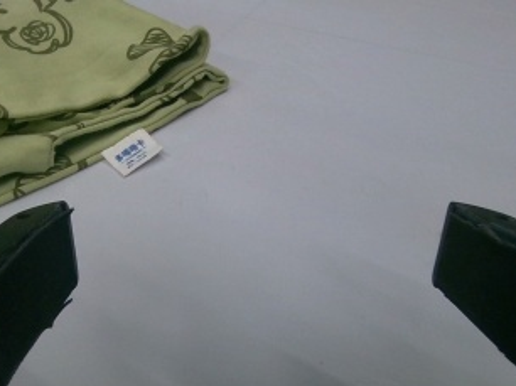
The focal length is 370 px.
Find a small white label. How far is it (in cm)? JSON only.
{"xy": [130, 152], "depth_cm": 18.9}
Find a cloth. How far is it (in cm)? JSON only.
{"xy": [10, 108], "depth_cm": 17.5}
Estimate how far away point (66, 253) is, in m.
0.082
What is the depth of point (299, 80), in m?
0.244
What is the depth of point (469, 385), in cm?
11.5
